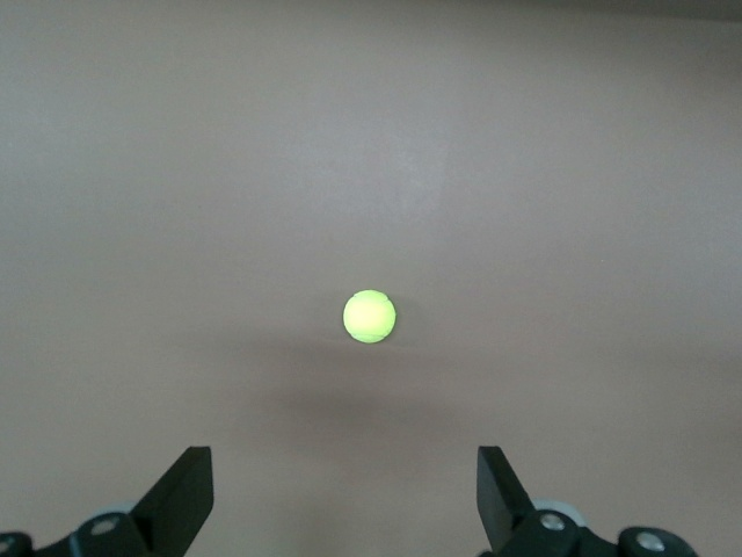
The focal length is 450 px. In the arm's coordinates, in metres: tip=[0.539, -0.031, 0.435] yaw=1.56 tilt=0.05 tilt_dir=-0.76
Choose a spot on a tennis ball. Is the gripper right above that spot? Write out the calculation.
Tennis ball: at (369, 316)
Spot straight below the gripper: (376, 294)
Offset right in the picture ≈ -0.010 m
Offset up in the picture ≈ -0.024 m
Picture right, in the arm's axes = (cos(yaw), sin(yaw)) = (cos(1.56), sin(1.56)) = (0.011, 1.000)
Picture up, in the arm's axes = (-sin(yaw), cos(yaw)) = (-1.000, 0.011)
Move = offset right × picture right + offset up × picture up = -0.010 × (0.011, 1.000) + (-0.024) × (-1.000, 0.011) = (0.024, -0.010) m
Target = tip + move = (0.539, -0.031) + (0.024, -0.010) = (0.563, -0.041) m
Length of the move = √(0.024² + (-0.010)²) = 0.026 m
Lined up (within 0.02 m)? 0.026 ≥ 0.02, so no
